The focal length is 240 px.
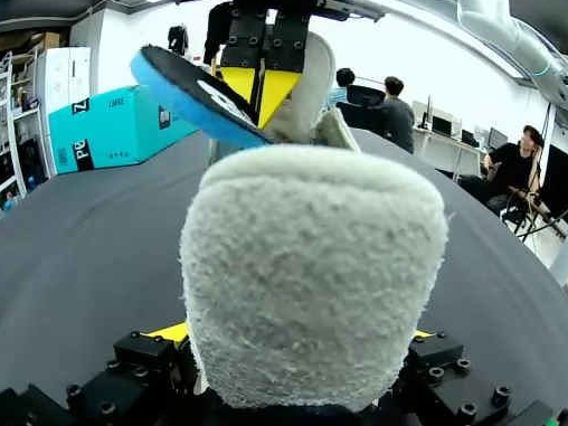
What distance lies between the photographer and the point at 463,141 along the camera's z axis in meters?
2.711

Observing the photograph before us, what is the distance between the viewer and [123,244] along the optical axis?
0.183 m

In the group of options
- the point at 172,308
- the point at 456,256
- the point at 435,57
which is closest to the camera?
the point at 172,308

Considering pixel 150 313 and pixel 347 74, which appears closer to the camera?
pixel 150 313

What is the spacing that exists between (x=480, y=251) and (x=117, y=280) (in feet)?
1.237

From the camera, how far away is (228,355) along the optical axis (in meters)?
0.047

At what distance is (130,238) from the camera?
0.628 ft

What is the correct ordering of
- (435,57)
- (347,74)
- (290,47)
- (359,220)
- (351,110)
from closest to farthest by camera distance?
1. (359,220)
2. (290,47)
3. (351,110)
4. (347,74)
5. (435,57)

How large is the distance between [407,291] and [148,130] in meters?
0.499

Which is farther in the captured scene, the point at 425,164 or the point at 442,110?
the point at 442,110

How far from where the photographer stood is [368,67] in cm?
264.8

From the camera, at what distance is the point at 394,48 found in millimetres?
2468

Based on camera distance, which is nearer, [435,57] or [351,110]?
[351,110]

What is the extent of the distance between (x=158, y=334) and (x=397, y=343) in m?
0.079

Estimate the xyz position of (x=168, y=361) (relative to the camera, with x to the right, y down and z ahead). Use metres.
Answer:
(-0.039, 0.048, 0.060)

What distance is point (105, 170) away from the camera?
14.48 inches

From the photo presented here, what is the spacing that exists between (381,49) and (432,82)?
918 mm

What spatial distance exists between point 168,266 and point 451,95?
417.2cm

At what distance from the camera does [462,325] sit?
0.124 metres

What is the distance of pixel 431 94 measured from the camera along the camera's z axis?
273.3 cm

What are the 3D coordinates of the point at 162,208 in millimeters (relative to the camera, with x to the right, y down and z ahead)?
(-138, -7, 245)

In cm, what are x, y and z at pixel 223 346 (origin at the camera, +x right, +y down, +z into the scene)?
(-1.4, 3.1, 4.7)

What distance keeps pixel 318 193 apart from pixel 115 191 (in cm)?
34.8
